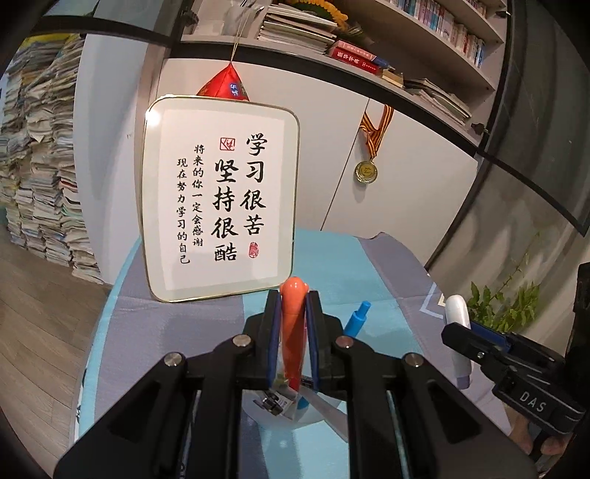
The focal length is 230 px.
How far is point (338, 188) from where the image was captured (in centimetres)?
61.6

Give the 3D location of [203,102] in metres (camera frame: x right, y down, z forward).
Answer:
(-0.105, -0.156, 0.205)

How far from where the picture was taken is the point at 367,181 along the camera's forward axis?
1.922 ft

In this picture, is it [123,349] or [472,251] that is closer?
[123,349]

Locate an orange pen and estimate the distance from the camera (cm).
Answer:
[292,331], 11.9 cm

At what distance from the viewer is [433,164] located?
0.595 meters

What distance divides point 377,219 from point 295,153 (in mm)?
496

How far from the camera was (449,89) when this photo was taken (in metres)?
0.649

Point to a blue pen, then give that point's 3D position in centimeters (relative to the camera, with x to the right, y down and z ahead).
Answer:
(356,318), at (3.8, 5.0, 13.3)

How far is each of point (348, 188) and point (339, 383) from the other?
603 millimetres

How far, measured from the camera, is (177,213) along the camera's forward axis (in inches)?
8.78

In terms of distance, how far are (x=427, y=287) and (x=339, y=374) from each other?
436mm

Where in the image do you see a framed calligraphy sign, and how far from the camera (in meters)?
(221, 199), 0.245 meters

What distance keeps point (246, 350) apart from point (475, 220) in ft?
3.270

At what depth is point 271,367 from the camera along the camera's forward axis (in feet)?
0.233

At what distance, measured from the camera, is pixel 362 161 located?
56.9cm

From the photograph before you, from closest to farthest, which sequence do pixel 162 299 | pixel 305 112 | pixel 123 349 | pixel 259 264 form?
pixel 123 349, pixel 162 299, pixel 259 264, pixel 305 112

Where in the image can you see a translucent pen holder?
[295,412]

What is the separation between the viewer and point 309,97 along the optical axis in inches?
17.88

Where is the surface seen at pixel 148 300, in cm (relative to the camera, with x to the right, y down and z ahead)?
(-18.1, 7.3, 22.6)

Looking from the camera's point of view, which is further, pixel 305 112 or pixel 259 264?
pixel 305 112
